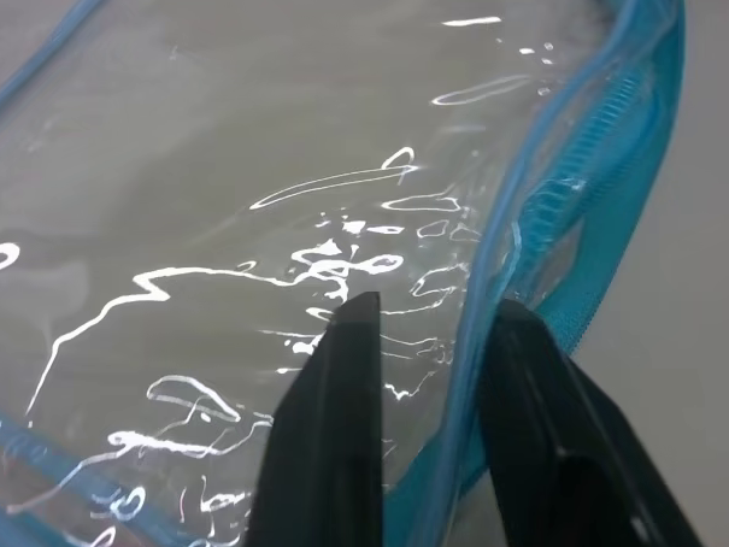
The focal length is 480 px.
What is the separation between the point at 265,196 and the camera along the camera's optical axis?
139 mm

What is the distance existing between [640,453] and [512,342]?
0.071ft

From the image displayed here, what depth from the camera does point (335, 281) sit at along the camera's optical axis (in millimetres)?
121

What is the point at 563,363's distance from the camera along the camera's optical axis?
68mm

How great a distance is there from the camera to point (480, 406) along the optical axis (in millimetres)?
75

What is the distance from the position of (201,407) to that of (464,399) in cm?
6.4

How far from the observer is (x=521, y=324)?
7.3 cm

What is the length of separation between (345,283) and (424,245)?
0.073 feet

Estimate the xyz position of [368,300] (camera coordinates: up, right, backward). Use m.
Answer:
(-0.004, 0.001, -0.077)

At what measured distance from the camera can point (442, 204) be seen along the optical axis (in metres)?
0.13

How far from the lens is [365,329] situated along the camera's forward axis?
0.07m

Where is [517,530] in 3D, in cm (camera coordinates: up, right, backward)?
(-3.7, 2.2, -6.7)

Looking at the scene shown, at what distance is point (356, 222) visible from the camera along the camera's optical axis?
0.13m

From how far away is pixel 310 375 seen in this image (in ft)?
0.23

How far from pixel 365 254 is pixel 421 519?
0.07 m

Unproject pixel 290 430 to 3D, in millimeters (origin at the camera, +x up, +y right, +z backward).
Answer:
(-21, -10, -64)

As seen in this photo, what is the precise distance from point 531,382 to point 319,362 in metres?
0.03

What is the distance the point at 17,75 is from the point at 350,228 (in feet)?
0.46
